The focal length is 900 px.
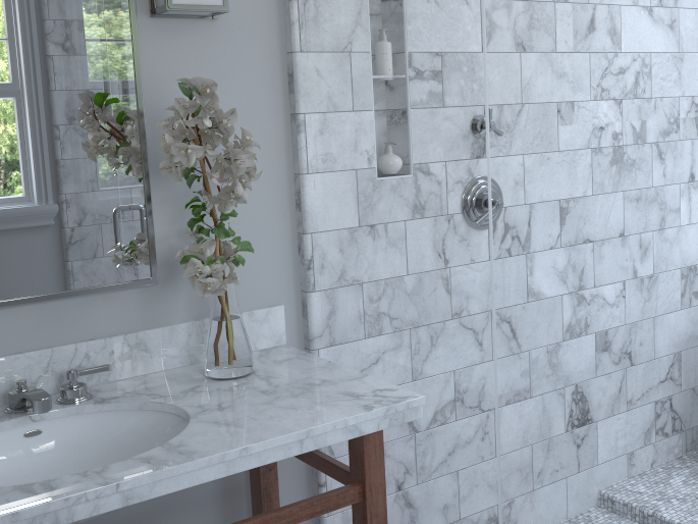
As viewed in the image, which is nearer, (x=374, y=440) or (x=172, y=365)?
(x=374, y=440)

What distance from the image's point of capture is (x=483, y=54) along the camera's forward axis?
17.5 feet

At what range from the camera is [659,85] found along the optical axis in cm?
494

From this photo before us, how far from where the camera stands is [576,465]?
422cm

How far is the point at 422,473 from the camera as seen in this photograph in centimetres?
442

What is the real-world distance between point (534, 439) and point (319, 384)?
2408 mm

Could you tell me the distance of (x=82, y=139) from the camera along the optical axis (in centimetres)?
212

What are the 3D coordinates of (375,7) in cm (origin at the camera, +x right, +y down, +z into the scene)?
(16, -156, 548)

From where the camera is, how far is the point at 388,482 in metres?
4.53

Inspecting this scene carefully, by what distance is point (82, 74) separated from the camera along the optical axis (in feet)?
6.91

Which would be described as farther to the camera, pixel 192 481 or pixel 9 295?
pixel 9 295

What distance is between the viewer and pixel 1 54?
2.01 meters

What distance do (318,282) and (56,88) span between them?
0.84 metres

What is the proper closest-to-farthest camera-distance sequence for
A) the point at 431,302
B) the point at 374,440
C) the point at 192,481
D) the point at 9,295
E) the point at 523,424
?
the point at 192,481 → the point at 374,440 → the point at 9,295 → the point at 523,424 → the point at 431,302

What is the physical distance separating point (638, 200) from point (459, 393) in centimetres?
141

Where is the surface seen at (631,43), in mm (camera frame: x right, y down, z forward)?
(1604, -1242, 5002)

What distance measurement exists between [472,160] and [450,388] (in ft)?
4.08

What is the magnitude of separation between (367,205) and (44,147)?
302 centimetres

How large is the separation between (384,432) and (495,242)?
112 centimetres

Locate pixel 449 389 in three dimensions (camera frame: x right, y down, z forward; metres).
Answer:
(0.49, 0.62, 4.42)

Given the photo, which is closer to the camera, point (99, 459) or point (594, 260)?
point (99, 459)

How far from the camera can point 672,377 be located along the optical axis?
4.42 m

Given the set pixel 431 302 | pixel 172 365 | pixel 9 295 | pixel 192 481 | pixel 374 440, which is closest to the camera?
pixel 192 481
